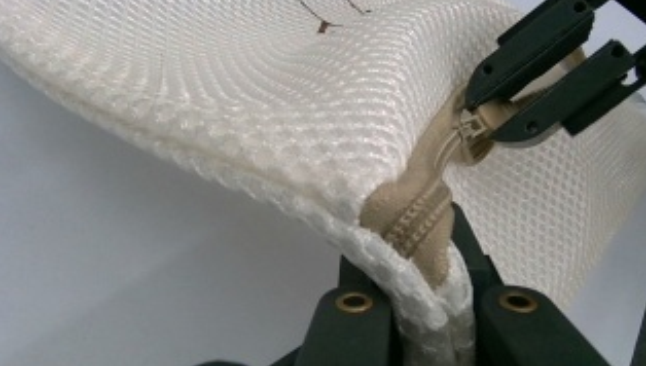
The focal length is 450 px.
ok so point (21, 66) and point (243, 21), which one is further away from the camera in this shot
point (243, 21)

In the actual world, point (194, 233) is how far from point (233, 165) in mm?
49

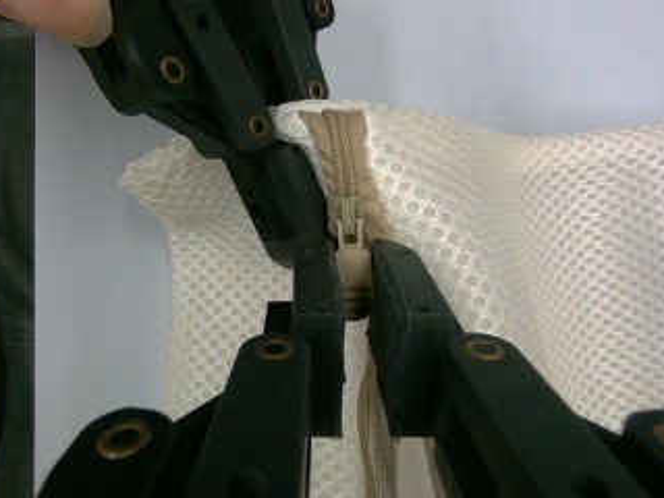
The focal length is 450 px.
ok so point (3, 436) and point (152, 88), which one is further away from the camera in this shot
point (3, 436)

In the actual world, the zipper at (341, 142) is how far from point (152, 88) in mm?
42

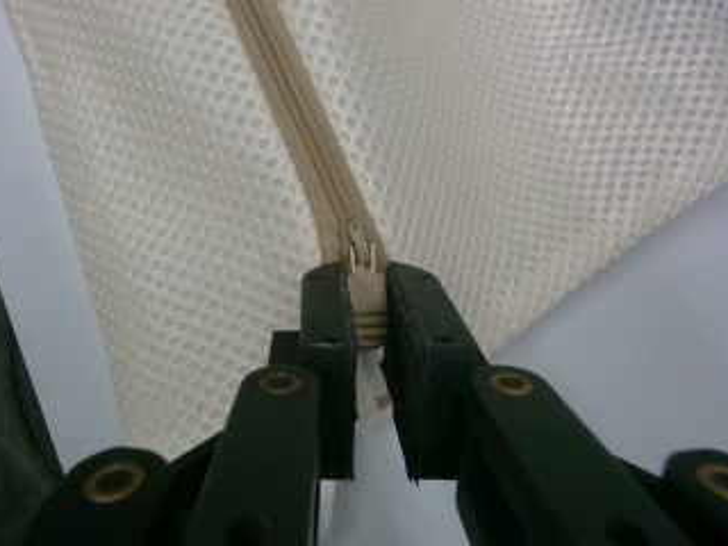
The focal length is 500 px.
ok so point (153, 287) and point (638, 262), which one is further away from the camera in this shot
point (638, 262)

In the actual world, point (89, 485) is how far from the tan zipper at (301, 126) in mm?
82

